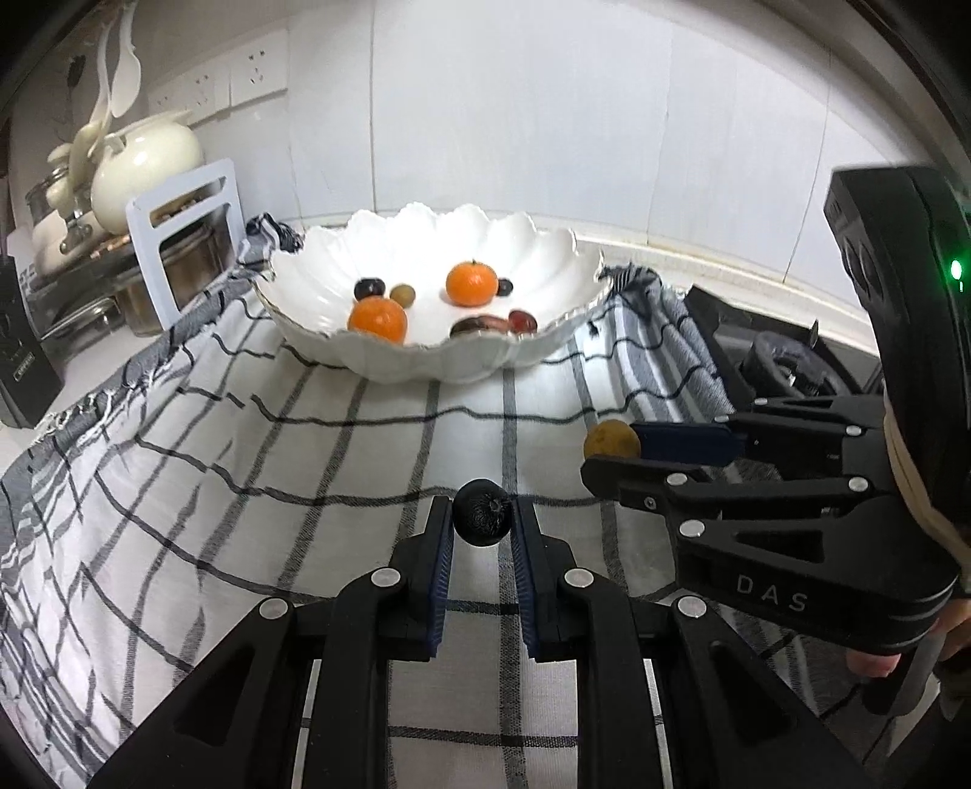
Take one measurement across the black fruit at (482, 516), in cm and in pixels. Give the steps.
Actual size ≈ 2.3 cm
Edges: (482, 478), (482, 547)
Size in the image = 547 - 478 = 69 px
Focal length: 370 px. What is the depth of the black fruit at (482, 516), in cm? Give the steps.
Depth = focal length × actual size / size in the image = 370 × 2.3 / 69 = 12.3 cm
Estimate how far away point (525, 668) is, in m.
0.13
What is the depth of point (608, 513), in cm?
19.1
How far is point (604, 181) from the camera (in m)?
0.36
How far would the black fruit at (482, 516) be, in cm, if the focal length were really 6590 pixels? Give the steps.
Depth = focal length × actual size / size in the image = 6590 × 2.3 / 69 = 219.7 cm
